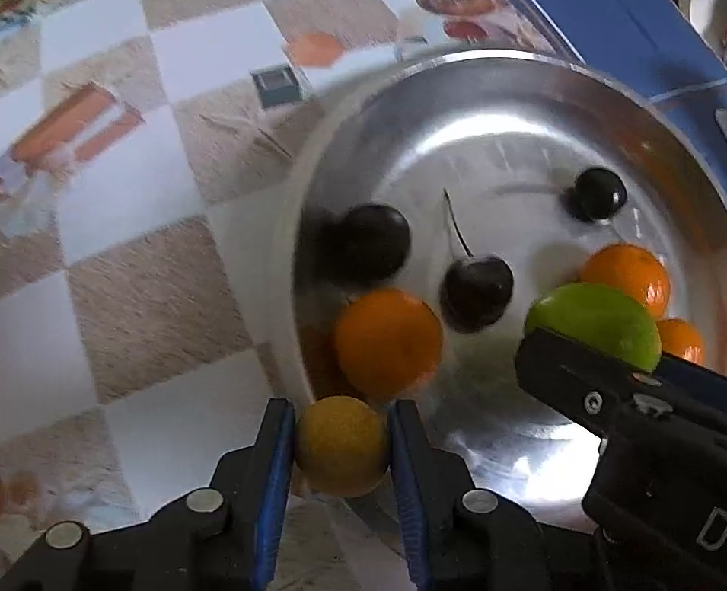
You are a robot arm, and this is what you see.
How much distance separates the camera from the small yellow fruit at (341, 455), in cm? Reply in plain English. The depth of the small yellow fruit at (341, 455) is 10.4 cm.
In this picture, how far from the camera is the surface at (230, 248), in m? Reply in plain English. The estimated depth of the surface at (230, 248) from the camera is 0.182 m.
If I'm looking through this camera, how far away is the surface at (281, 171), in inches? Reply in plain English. The range from the camera to the surface at (281, 171) is 7.7 in.
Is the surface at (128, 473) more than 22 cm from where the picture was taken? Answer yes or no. No
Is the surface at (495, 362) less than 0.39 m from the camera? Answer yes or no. Yes
